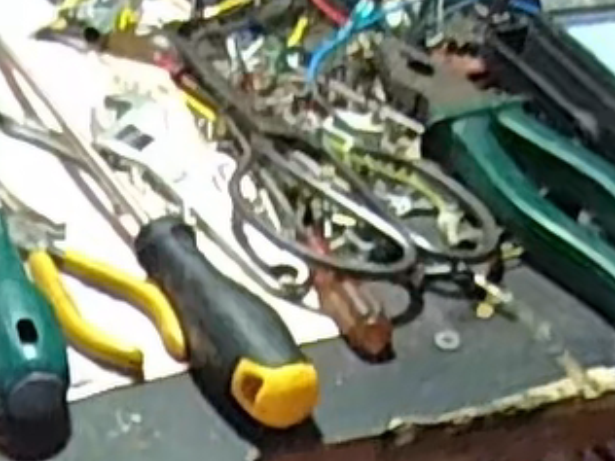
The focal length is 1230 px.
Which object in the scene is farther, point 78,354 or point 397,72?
point 397,72

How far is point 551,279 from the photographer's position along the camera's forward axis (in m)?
0.482

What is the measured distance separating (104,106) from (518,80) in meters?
0.183

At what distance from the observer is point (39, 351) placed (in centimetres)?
38.1

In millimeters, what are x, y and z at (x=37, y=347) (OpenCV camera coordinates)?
(-84, 37, 381)

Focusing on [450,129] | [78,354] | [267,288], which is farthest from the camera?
[450,129]

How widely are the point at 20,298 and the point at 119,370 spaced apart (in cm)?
4.2

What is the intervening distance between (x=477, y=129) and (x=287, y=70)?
107mm

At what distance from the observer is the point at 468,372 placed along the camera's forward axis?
0.435 meters

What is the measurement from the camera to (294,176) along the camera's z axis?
1.654ft

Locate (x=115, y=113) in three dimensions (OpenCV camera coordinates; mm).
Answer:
(-84, -51, 535)

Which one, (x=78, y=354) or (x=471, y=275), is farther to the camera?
(x=471, y=275)

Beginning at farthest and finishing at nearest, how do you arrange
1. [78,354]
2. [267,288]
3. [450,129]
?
[450,129]
[267,288]
[78,354]

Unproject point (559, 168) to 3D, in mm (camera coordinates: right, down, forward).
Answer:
(104, -26, 530)

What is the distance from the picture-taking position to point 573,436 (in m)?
0.539

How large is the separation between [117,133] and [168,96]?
1.49 inches

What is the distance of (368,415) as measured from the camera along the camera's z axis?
1.348ft

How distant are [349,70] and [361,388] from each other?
0.210 m

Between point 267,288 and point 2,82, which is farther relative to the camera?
point 2,82

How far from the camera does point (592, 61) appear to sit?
20.71 inches

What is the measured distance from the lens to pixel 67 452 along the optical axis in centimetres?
38.0

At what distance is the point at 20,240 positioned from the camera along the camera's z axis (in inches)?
17.83

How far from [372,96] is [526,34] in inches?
2.96
